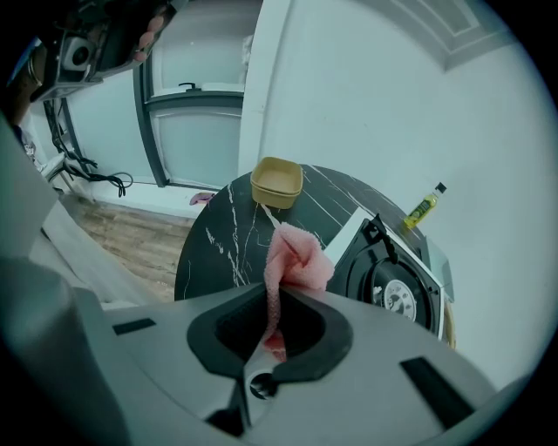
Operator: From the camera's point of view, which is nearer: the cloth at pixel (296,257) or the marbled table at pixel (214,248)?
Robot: the cloth
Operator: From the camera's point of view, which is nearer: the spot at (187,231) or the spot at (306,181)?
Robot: the spot at (306,181)
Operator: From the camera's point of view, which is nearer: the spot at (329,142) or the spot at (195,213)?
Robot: the spot at (329,142)
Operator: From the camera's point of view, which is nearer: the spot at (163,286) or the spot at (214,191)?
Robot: the spot at (163,286)
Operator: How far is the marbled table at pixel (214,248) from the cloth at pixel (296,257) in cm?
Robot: ~16.5 cm
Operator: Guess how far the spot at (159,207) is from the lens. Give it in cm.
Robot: ~99.8 cm
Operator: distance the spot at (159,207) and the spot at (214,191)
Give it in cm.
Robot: ~56.2 cm
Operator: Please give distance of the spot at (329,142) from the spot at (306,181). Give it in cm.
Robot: ~43.4 cm
